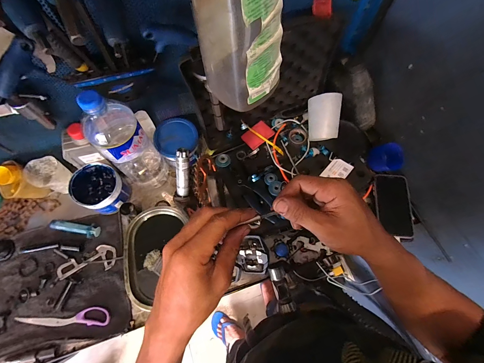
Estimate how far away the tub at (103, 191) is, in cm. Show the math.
Edges: (75, 171), (117, 212)
True size parallel to the image plane: about 13.7 cm
Size in pixels = sqrt((117 - 75)^2 + (212 - 171)^2) = 59 px
Focal length: about 240 px
Depth = focal length * true size / size in pixels = 240 * 13.7 / 59 = 55.7 cm
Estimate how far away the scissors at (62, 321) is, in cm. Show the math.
Edges: (14, 318), (110, 316)
True size parallel to the image plane: about 20.4 cm
Size in pixels = sqrt((110 - 14)^2 + (318 - 316)^2) = 96 px
Depth = focal length * true size / size in pixels = 240 * 20.4 / 96 = 51.0 cm
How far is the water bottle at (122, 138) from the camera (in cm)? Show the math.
Edges: (84, 90), (156, 186)
True size parallel to the image plane: about 24.5 cm
Size in pixels = sqrt((156 - 84)^2 + (186 - 90)^2) = 120 px
Depth = focal length * true size / size in pixels = 240 * 24.5 / 120 = 49.0 cm
